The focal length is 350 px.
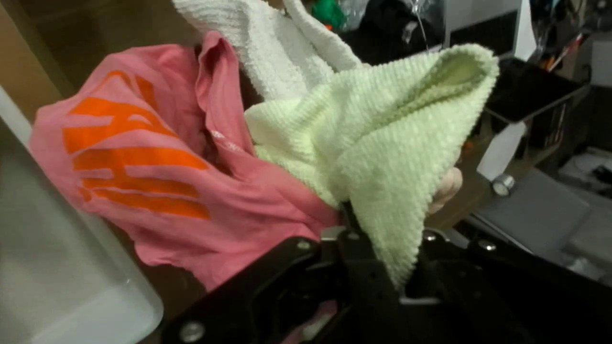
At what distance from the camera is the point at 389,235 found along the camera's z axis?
0.408 feet

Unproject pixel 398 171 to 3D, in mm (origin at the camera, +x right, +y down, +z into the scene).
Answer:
(32, -1, 124)

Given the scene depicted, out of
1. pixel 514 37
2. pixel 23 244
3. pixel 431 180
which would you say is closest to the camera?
pixel 431 180

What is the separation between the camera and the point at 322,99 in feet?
0.511

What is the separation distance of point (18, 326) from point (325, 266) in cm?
53.7

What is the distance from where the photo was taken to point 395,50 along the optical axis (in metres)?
0.613

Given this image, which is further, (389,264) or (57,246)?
(57,246)

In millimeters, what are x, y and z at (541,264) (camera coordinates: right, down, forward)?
(73, 28, 110)

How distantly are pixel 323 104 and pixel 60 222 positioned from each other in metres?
0.437

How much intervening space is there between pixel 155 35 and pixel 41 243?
1.360 ft

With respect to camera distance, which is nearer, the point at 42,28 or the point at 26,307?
the point at 26,307

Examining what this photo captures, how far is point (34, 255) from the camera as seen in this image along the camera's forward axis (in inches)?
17.29

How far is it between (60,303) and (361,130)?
527 mm

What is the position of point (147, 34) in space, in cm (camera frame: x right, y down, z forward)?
(-29.6, -26.1, 65.2)

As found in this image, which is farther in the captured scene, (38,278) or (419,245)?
(38,278)

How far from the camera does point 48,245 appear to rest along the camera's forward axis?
1.457 feet

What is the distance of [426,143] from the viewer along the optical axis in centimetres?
12.3

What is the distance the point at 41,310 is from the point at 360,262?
0.540 meters

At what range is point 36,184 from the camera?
414 mm

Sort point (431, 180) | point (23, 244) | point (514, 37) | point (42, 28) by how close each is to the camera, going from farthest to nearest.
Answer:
point (514, 37)
point (42, 28)
point (23, 244)
point (431, 180)

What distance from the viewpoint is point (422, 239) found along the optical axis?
4.95 inches

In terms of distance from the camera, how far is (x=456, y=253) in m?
0.121

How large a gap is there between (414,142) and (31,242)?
497 millimetres
